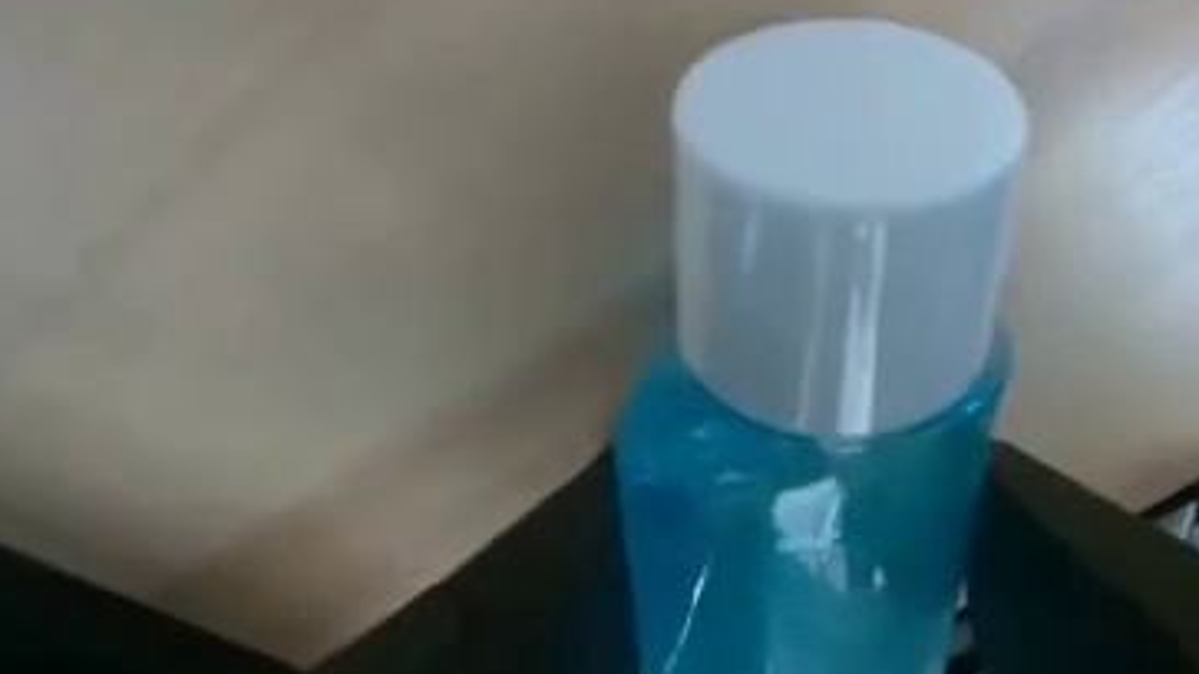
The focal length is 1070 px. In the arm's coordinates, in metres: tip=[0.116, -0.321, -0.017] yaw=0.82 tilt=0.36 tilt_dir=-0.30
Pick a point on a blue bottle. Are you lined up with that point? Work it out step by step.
Blue bottle: at (804, 437)
Where the gripper would land: (809, 484)
Offset right in the image ≈ -0.006 m
Offset up in the image ≈ 0.027 m
Image right, in the arm's axes = (cos(yaw), sin(yaw)) = (cos(0.82), sin(0.82)) = (0.682, 0.731)
Image up, in the arm's axes = (-sin(yaw), cos(yaw)) = (-0.731, 0.682)
Move = offset right × image right + offset up × image up = -0.006 × (0.682, 0.731) + 0.027 × (-0.731, 0.682) = (-0.024, 0.014) m
Target = tip + move = (0.116, -0.321) + (-0.024, 0.014) = (0.092, -0.307) m
Length of the move = √((-0.024)² + 0.014²) = 0.028 m
Lined up (within 0.02 m)? 0.028 ≥ 0.02, so no
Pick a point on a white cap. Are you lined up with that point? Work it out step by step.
White cap: at (847, 120)
Where the gripper would land: (809, 484)
Offset right in the image ≈ -0.003 m
Offset up in the image ≈ 0.049 m
Image right, in the arm's axes = (cos(yaw), sin(yaw)) = (cos(0.82), sin(0.82)) = (0.682, 0.731)
Image up, in the arm's axes = (-sin(yaw), cos(yaw)) = (-0.731, 0.682)
Move = offset right × image right + offset up × image up = -0.003 × (0.682, 0.731) + 0.049 × (-0.731, 0.682) = (-0.038, 0.031) m
Target = tip + move = (0.116, -0.321) + (-0.038, 0.031) = (0.078, -0.290) m
Length of the move = √((-0.038)² + 0.031²) = 0.049 m
Lined up (within 0.02 m)? 0.049 ≥ 0.02, so no
